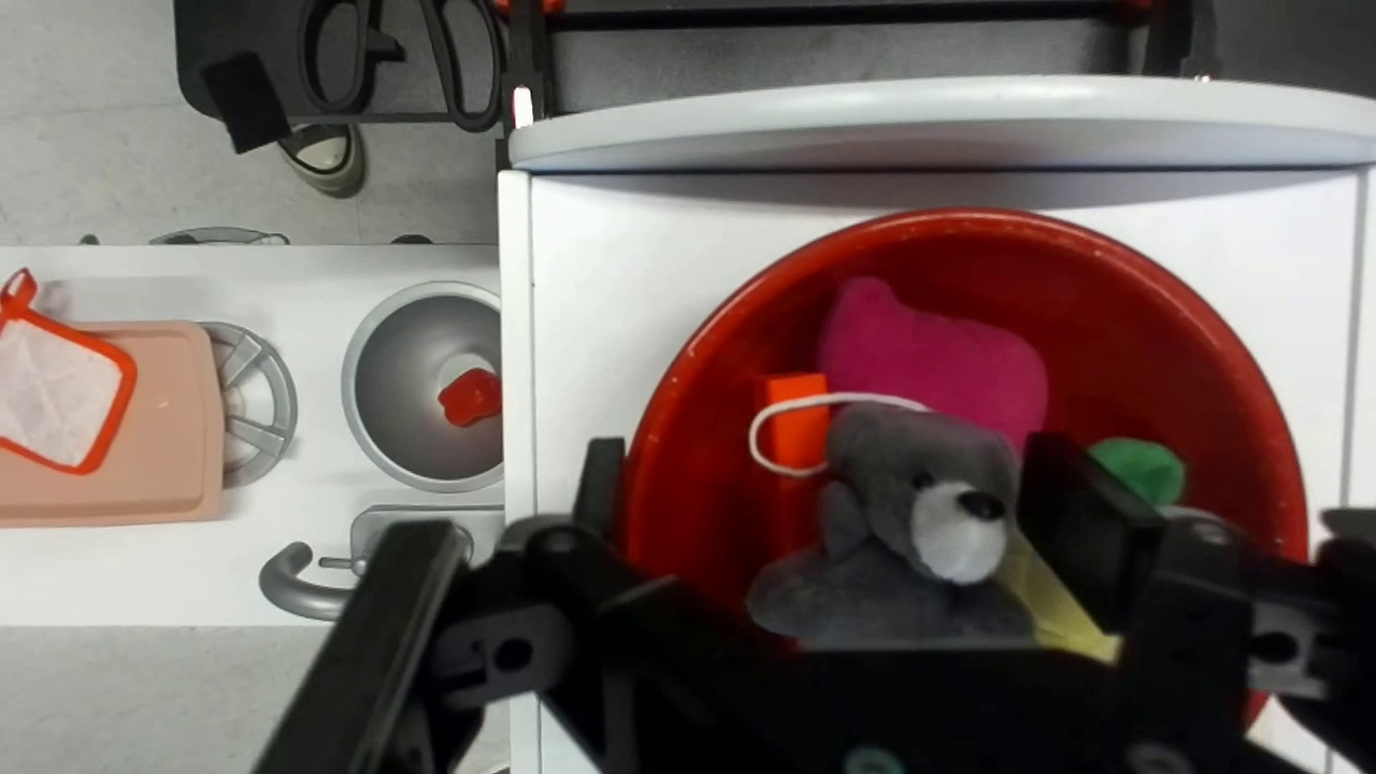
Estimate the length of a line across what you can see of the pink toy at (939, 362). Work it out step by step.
True span ~ 6.2 cm
Edges: (824, 325), (1048, 398)
Span in the image = sqrt((1048 - 824)**2 + (398 - 325)**2) = 236 px
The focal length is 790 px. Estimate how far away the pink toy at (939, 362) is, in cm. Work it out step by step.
Depth = focal length * true span / span in the image = 790 * 6.2 / 236 = 20.8 cm
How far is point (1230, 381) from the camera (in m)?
0.182
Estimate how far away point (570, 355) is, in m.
0.231
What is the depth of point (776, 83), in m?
0.348
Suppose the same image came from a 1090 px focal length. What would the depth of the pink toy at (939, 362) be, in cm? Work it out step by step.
Depth = focal length * true span / span in the image = 1090 * 6.2 / 236 = 28.6 cm
